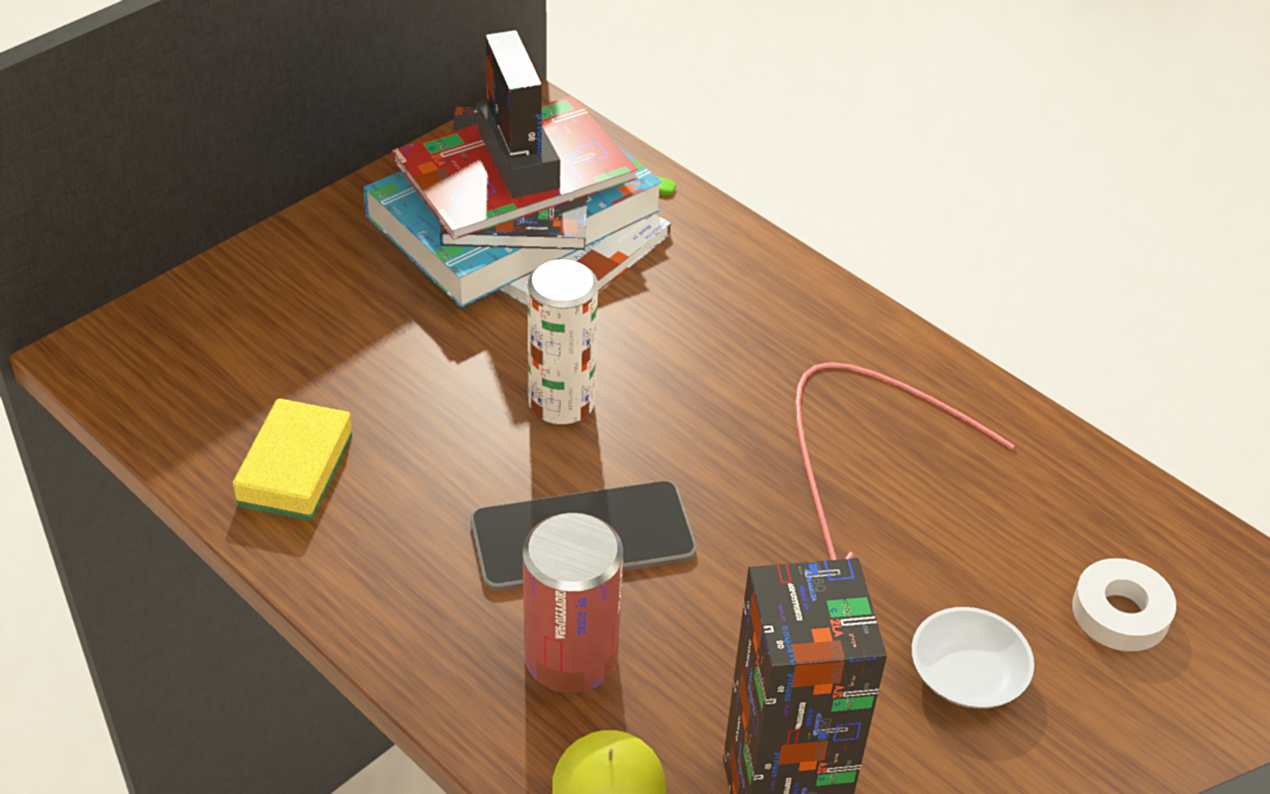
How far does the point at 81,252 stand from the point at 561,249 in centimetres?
39.6

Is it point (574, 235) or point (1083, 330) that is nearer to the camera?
point (574, 235)

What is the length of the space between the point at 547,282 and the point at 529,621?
0.272m

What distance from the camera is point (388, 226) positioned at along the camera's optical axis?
1.497 meters

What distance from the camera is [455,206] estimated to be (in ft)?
4.736

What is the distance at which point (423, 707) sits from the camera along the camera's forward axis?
1.178 metres

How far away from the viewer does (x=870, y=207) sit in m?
3.041

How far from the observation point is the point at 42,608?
7.748ft

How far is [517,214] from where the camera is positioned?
145.2 centimetres

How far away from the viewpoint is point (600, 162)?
1.493 metres

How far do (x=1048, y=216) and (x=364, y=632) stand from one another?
209.9 cm

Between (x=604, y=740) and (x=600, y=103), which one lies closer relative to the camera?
(x=604, y=740)

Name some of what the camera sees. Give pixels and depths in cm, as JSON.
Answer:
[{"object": "box", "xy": [803, 680], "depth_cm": 97.6}, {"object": "phone", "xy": [625, 508], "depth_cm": 130.0}]

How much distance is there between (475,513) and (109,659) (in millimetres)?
604

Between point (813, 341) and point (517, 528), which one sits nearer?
point (517, 528)

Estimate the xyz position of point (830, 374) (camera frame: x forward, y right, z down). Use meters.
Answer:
(1.422, 0.162, -0.018)

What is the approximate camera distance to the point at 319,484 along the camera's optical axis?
1292 mm

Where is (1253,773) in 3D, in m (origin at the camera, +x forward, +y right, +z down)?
(1.151, 0.415, 0.252)
